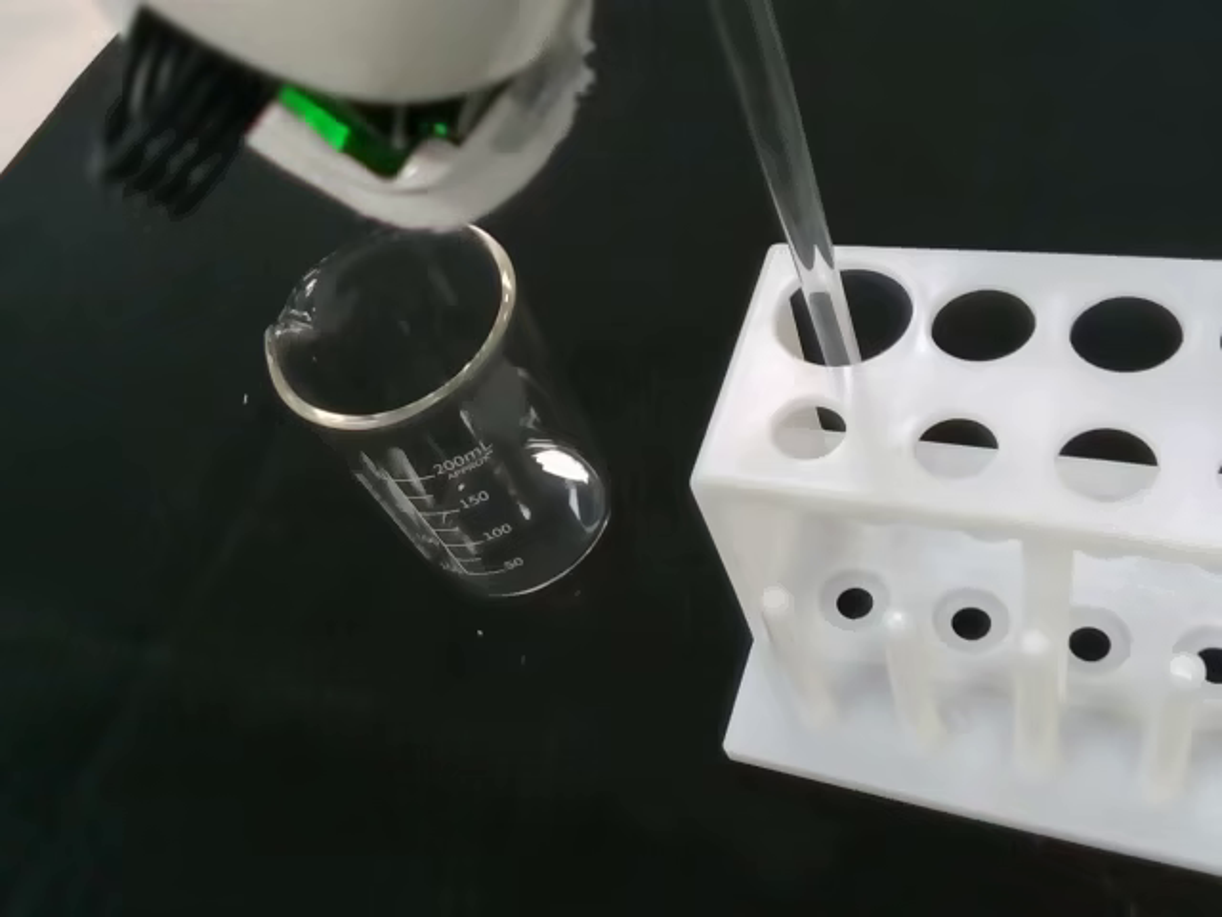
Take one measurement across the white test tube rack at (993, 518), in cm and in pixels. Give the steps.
Real size ≈ 13.2 cm
Opposite edges: (956, 251), (956, 812)
Size in pixels = 812 − 251 = 561 px
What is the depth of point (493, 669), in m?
0.342
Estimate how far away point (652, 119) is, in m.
0.461
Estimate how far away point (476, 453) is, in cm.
29.6
